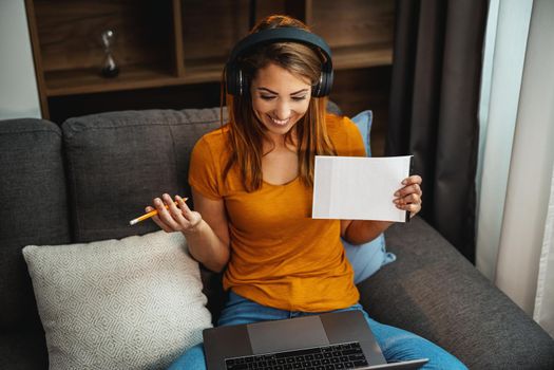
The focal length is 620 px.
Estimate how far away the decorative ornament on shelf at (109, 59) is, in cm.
203.5
